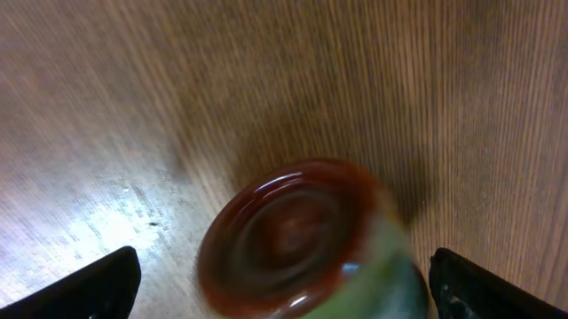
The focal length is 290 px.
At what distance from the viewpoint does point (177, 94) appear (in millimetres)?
101

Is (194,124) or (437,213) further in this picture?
(437,213)

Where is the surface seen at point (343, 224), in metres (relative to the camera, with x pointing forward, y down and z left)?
(0.123, 0.028, -0.026)

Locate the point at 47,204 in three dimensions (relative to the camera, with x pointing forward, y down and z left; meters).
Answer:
(0.110, 0.018, 0.090)

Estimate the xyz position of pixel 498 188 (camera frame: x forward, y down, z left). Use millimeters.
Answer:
(143, 15, -108)

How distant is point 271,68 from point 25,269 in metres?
0.132

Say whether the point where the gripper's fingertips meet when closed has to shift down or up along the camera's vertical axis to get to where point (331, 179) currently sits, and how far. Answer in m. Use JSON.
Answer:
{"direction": "up", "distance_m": 0.026}

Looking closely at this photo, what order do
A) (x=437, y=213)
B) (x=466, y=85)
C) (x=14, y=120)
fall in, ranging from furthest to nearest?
(x=437, y=213), (x=466, y=85), (x=14, y=120)

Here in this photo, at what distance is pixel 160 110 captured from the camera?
0.102m

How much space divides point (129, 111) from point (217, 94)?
3.2 cm

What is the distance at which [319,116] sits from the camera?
11.3 cm

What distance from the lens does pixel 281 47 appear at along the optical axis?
0.328ft

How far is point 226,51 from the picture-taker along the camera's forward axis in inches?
3.85

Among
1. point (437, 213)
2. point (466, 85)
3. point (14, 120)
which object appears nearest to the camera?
point (14, 120)

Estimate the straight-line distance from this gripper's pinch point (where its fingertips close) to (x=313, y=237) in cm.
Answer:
3.0

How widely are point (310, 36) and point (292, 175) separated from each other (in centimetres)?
5.3

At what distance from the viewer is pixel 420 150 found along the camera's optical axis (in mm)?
126

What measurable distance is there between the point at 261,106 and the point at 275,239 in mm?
55

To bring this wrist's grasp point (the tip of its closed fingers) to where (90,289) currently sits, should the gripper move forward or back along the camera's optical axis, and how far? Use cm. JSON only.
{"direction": "back", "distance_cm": 2.2}

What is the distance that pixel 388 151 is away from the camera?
4.88 inches

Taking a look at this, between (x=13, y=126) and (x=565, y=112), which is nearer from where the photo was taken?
(x=13, y=126)

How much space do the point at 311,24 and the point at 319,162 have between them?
52mm

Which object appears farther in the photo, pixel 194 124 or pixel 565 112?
pixel 565 112

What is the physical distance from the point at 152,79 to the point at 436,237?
153 millimetres

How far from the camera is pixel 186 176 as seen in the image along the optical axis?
0.115m

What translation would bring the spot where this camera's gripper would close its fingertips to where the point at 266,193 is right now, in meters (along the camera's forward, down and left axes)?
(0.023, -0.021, 0.006)

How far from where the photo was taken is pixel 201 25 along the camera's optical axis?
0.306 feet
